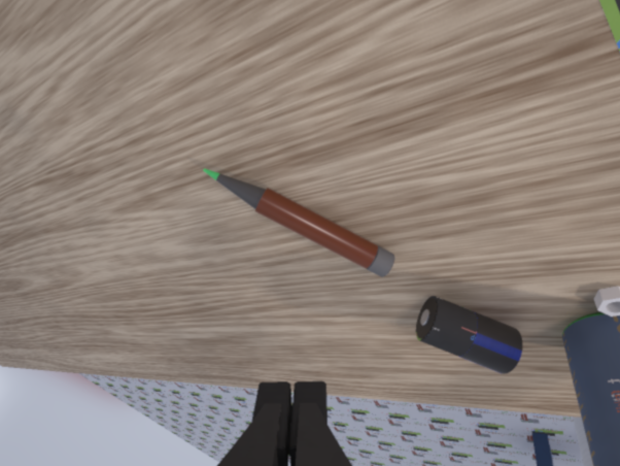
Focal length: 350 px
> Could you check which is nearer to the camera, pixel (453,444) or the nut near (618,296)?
The nut near (618,296).
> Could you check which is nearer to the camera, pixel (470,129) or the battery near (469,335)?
Pixel (470,129).
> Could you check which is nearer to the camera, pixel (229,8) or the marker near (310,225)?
Pixel (229,8).
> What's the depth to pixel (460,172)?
178 mm.
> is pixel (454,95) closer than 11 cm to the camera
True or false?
False.
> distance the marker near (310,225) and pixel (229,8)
120 mm.
